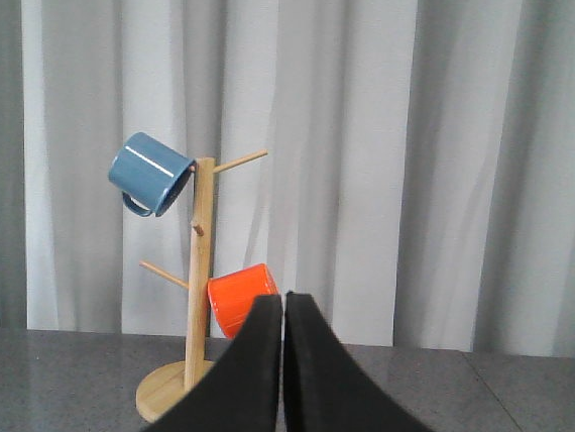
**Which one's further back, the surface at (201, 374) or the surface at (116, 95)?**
surface at (116, 95)

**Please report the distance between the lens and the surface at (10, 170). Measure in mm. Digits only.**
713

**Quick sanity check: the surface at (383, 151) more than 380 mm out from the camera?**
Yes

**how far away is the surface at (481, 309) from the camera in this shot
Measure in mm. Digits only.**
777

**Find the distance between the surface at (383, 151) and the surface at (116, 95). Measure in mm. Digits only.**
379

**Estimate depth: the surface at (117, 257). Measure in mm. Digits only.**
730

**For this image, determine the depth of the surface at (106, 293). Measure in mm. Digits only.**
739

